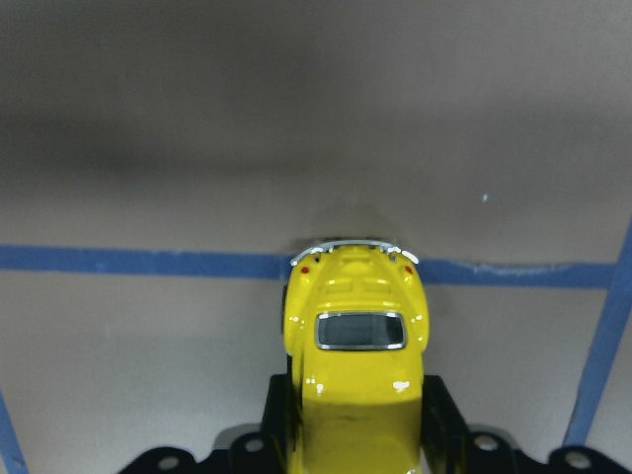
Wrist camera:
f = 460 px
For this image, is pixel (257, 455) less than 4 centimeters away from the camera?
no

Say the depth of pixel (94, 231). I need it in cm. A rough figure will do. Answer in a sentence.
Seen from the camera, pixel (94, 231) lies at a depth of 16 centimeters.

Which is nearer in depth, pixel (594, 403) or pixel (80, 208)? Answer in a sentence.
Looking at pixel (594, 403) and pixel (80, 208), the camera sits closer to pixel (80, 208).

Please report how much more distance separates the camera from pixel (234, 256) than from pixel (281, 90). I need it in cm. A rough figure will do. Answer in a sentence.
The range offset of pixel (234, 256) beyond pixel (281, 90) is 2 centimeters.

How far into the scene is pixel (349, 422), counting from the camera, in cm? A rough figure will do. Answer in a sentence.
The picture puts pixel (349, 422) at a depth of 12 centimeters.

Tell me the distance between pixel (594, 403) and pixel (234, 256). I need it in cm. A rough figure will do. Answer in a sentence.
Measured in 3D, the distance from pixel (594, 403) to pixel (234, 256) is 16 centimeters.

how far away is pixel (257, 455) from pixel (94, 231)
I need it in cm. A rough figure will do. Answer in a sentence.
The distance of pixel (94, 231) from pixel (257, 455) is about 10 centimeters.

